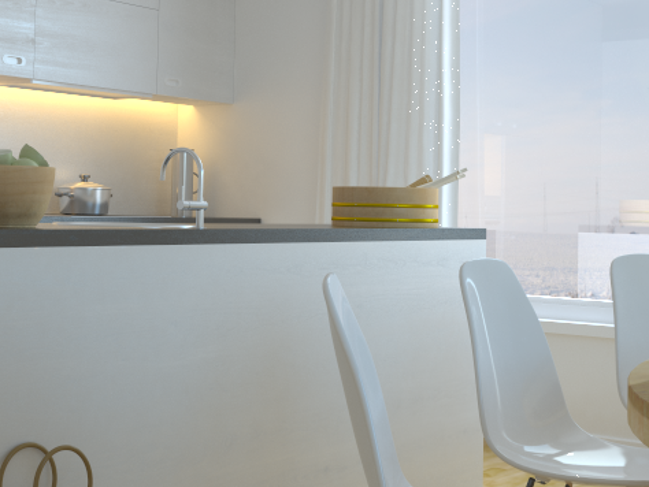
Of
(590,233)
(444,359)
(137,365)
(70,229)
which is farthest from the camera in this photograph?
(590,233)

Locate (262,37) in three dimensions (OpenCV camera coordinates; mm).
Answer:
(-323, -1071, 6245)

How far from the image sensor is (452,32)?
5584 millimetres

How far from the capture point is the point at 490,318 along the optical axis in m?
2.87

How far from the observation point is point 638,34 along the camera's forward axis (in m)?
5.22

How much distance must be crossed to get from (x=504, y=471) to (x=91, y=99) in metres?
2.73

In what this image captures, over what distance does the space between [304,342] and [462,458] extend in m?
1.06

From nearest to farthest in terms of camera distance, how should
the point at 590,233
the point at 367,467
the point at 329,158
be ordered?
the point at 367,467, the point at 590,233, the point at 329,158

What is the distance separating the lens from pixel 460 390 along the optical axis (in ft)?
14.0

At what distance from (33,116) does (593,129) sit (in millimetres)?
2589

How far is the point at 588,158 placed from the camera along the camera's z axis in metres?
5.36

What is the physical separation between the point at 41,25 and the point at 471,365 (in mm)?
2410

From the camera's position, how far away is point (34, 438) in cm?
266

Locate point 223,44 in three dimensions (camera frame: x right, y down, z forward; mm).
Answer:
(-526, -1043, 6275)

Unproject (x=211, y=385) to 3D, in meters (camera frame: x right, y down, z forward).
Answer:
(-0.29, 0.37, 3.15)

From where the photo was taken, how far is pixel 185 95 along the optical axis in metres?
6.04

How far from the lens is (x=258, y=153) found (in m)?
6.27

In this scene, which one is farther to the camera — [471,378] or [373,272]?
[471,378]

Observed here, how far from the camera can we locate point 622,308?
340 cm

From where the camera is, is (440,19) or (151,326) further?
(440,19)

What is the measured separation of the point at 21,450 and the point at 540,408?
1206 millimetres

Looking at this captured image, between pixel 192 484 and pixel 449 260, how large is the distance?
1430 mm
